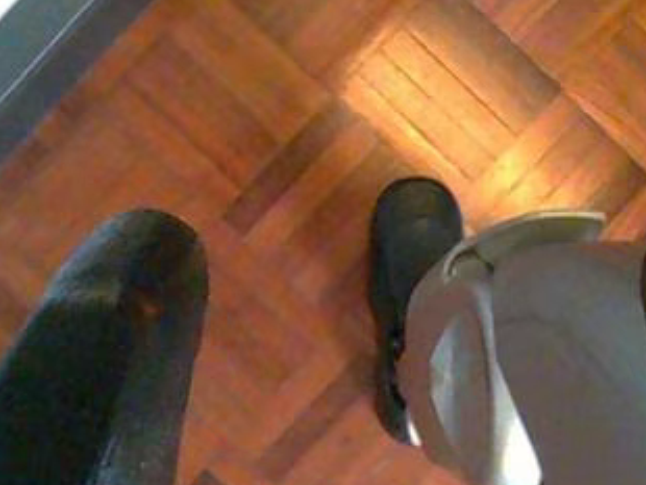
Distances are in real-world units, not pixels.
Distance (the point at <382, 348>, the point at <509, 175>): 0.16m
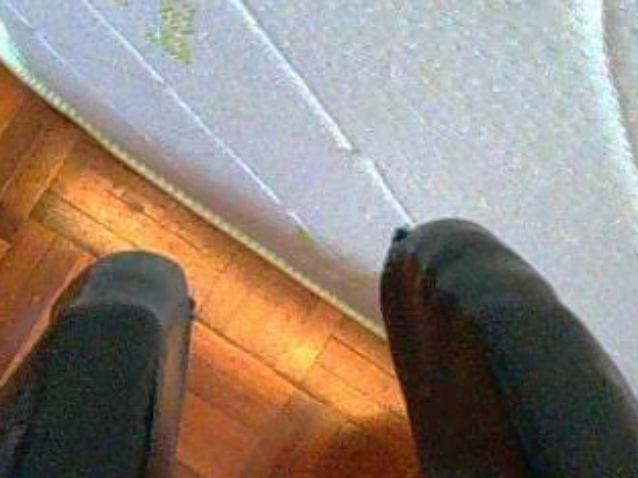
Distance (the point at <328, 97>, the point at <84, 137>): 0.44m
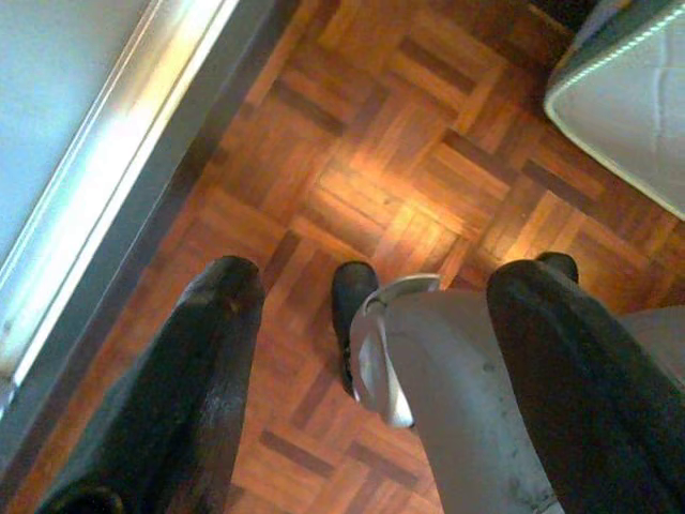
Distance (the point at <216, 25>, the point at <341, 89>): 0.20m
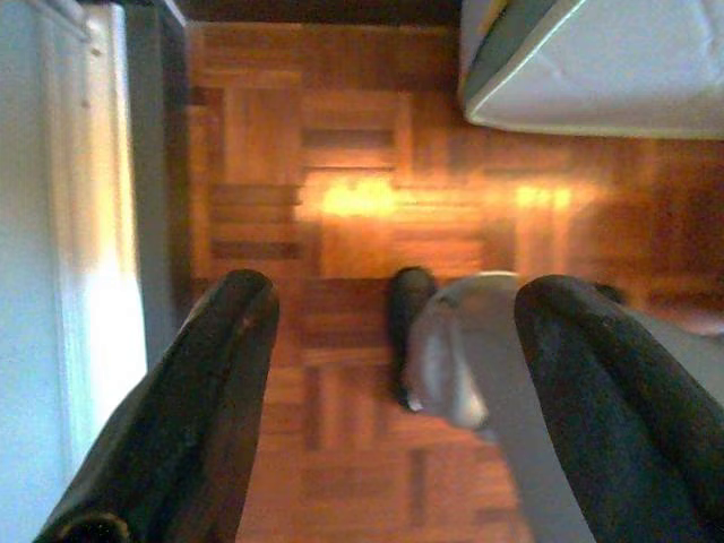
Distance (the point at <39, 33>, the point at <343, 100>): 0.33m
